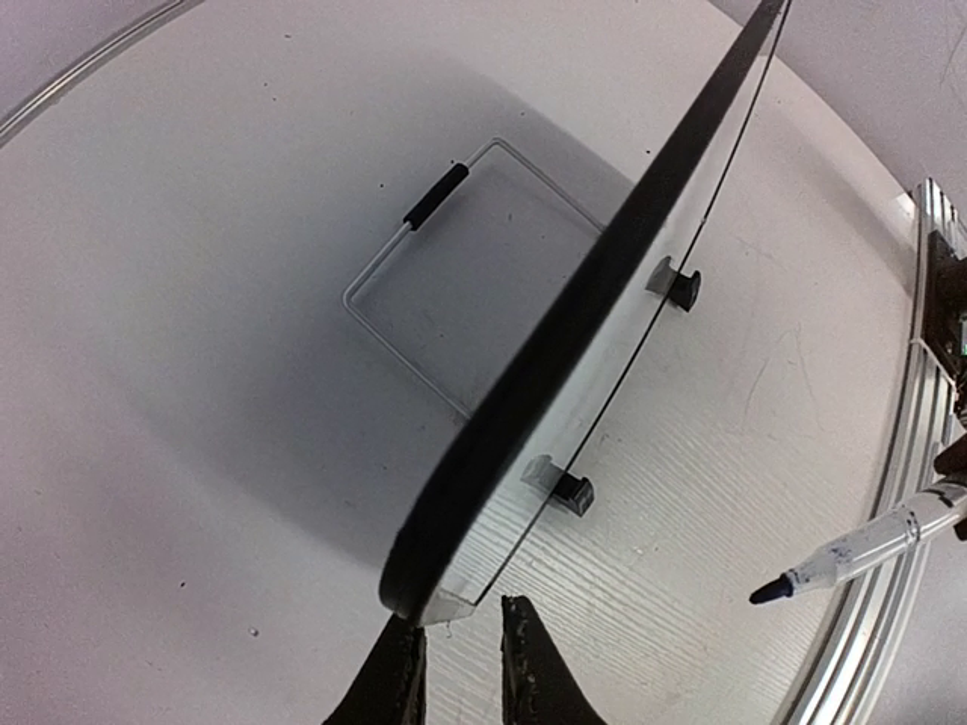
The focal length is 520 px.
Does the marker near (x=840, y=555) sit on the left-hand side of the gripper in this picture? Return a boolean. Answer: false
